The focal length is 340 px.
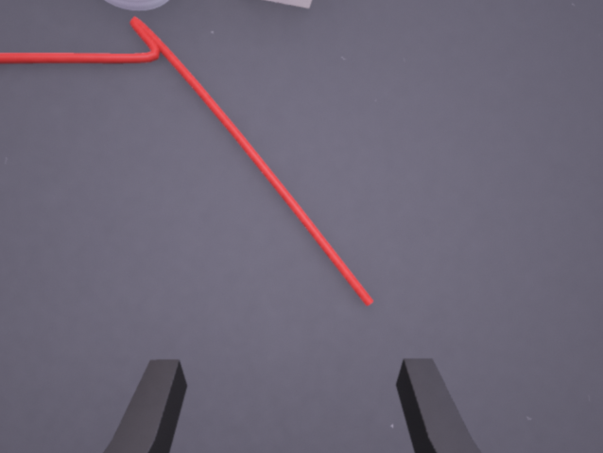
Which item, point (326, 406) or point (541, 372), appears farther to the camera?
point (541, 372)

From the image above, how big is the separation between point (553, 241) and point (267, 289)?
187 millimetres

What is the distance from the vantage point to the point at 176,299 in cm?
15.4

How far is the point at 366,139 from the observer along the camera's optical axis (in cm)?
20.4

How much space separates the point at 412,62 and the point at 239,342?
0.679 ft

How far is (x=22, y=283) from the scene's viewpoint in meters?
0.14

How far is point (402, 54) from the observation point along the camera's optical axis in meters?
0.23

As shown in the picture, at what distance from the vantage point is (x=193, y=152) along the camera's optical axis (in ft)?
0.57

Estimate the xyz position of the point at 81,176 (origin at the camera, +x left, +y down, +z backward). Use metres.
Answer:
(0.104, -0.024, -0.157)

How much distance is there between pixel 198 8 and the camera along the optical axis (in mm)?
197

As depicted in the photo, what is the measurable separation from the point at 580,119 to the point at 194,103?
0.908 feet

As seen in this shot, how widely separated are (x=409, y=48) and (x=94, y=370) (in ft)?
0.85

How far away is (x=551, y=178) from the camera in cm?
23.5

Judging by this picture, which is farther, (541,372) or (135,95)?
(541,372)

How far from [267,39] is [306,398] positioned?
0.20m

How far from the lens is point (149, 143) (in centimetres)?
16.9

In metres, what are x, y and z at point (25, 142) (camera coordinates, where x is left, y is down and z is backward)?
(0.129, -0.039, -0.154)

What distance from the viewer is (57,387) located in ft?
0.44

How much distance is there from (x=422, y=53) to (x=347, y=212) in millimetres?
132

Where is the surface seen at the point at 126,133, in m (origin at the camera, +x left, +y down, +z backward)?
(0.088, -0.046, -0.167)
